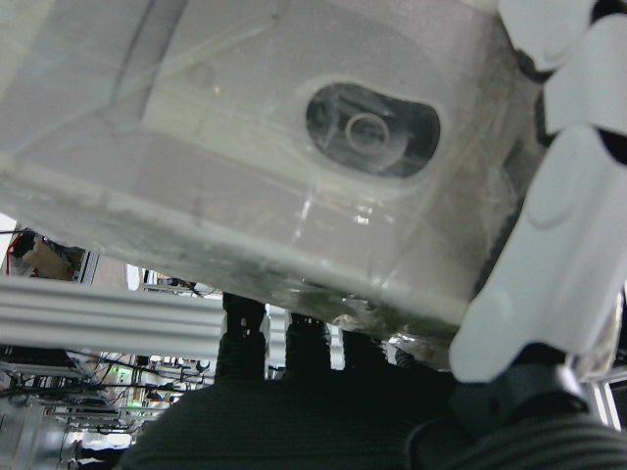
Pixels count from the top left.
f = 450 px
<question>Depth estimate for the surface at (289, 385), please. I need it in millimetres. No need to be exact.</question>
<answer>123 mm</answer>
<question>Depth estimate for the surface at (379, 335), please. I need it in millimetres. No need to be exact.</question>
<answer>150 mm</answer>
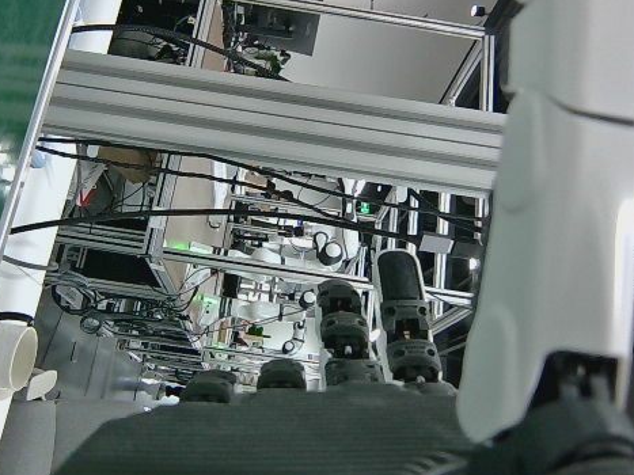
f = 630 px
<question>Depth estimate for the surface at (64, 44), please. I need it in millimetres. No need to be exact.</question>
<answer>333 mm</answer>
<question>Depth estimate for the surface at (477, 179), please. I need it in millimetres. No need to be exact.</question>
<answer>475 mm</answer>
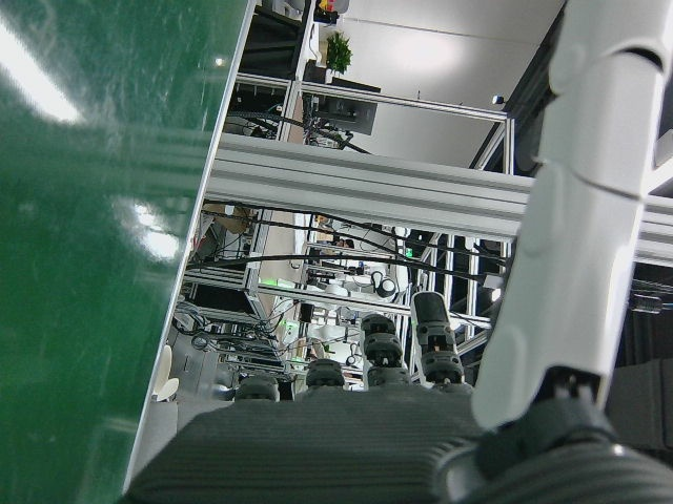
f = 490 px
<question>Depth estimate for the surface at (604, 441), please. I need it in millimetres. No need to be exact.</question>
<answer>70 mm</answer>
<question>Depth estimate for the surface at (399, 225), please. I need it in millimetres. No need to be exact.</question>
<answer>469 mm</answer>
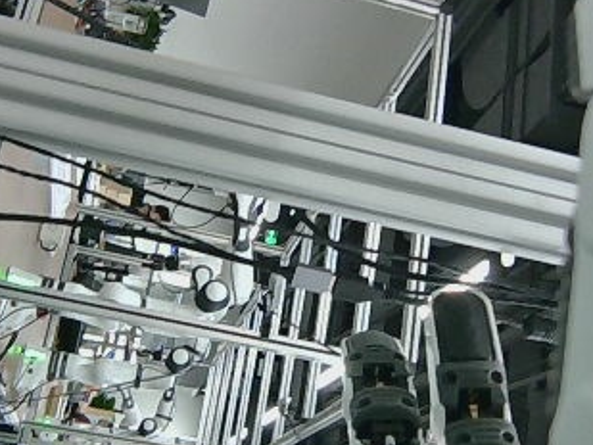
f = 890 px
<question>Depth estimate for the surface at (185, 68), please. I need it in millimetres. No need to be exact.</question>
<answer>501 mm</answer>
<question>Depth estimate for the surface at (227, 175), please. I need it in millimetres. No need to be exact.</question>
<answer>490 mm</answer>
